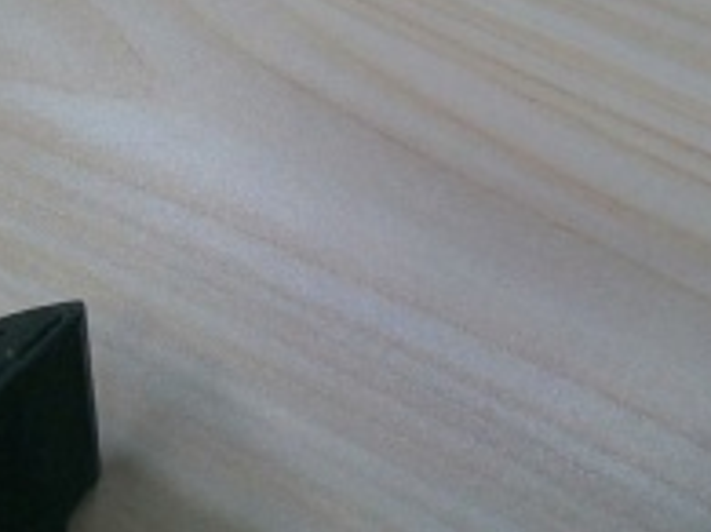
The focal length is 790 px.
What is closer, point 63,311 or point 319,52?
point 63,311

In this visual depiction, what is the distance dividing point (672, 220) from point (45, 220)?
9.0cm

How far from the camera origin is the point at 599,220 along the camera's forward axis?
0.111 m

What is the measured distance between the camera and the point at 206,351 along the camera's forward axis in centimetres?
10.5

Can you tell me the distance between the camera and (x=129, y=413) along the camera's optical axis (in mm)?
102

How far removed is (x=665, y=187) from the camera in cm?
11.3

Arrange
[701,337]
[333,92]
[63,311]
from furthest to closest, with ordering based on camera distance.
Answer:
[333,92], [701,337], [63,311]

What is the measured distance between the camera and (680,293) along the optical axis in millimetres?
106

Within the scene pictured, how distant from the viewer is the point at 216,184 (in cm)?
11.7

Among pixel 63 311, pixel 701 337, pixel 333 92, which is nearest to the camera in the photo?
pixel 63 311

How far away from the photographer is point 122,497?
9.7 centimetres

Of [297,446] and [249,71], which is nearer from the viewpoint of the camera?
[297,446]

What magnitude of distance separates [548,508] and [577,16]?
0.262 ft

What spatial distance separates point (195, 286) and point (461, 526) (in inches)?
1.87

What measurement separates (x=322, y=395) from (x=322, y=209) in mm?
28

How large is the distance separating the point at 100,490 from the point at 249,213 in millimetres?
42

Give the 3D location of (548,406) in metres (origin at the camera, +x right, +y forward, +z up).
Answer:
(0.025, 0.100, -0.018)

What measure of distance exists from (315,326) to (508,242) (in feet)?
0.097

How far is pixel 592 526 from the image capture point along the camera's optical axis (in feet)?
0.303

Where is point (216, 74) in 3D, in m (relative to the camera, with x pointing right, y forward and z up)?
(-0.022, 0.127, 0.030)

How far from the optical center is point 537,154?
0.117 m

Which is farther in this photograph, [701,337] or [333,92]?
[333,92]

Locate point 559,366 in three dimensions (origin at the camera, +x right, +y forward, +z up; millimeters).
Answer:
(27, 102, -13)
